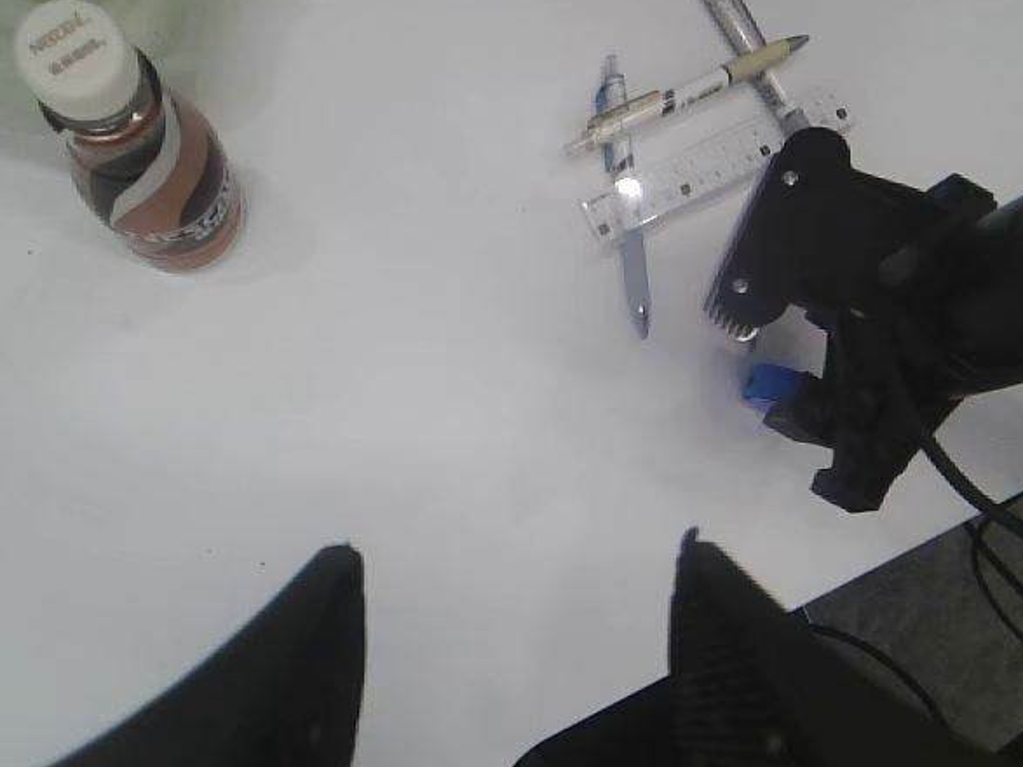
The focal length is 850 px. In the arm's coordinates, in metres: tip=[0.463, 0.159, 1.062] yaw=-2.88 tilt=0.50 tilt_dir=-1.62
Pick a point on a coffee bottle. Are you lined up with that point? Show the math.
Coffee bottle: pixel (128, 138)
Where the gripper would land: (410, 506)
Error right in the image ≈ -0.100 m
Error up in the image ≈ 0.125 m
Image right, in the arm's axes = (cos(yaw), sin(yaw)) = (cos(-2.88), sin(-2.88)) = (-0.966, -0.259)
Image up, in the arm's axes = (-sin(yaw), cos(yaw)) = (0.259, -0.966)
Move = error right × image right + error up × image up = -0.100 × (-0.966, -0.259) + 0.125 × (0.259, -0.966) = (0.129, -0.095) m
Goal = tip + move = (0.463, 0.159) + (0.129, -0.095) = (0.592, 0.064) m
Length of the move = √(0.129² + (-0.095)²) = 0.160 m
Lined up (within 0.02 m)? 0.160 ≥ 0.02, so no
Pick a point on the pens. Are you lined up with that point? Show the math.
Pens: pixel (636, 283)
Where the gripper would land: (410, 506)
Error right in the image ≈ 0.112 m
Error up in the image ≈ 0.113 m
Image right, in the arm's axes = (cos(yaw), sin(yaw)) = (cos(-2.88), sin(-2.88)) = (-0.966, -0.259)
Image up, in the arm's axes = (-sin(yaw), cos(yaw)) = (0.259, -0.966)
Move = error right × image right + error up × image up = 0.112 × (-0.966, -0.259) + 0.113 × (0.259, -0.966) = (-0.079, -0.138) m
Goal = tip + move = (0.463, 0.159) + (-0.079, -0.138) = (0.384, 0.021) m
Length of the move = √((-0.079)² + (-0.138)²) = 0.159 m
Lined up (within 0.02 m)? 0.159 ≥ 0.02, so no
